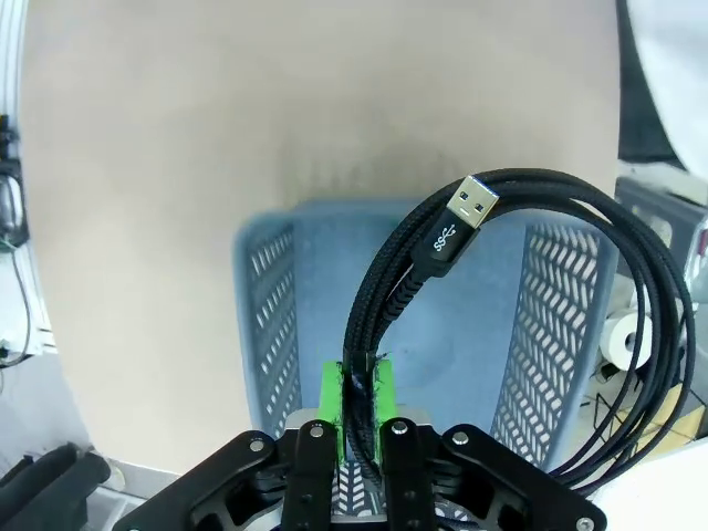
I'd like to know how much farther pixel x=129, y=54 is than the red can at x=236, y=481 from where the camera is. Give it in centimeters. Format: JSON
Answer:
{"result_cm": null}
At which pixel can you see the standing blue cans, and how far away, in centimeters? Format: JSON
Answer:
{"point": null, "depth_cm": null}
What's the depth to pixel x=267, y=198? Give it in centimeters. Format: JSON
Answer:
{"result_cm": 32.1}
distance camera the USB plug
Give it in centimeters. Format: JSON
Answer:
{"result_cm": 11.6}
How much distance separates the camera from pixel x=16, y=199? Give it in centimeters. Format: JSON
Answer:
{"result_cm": 44.3}
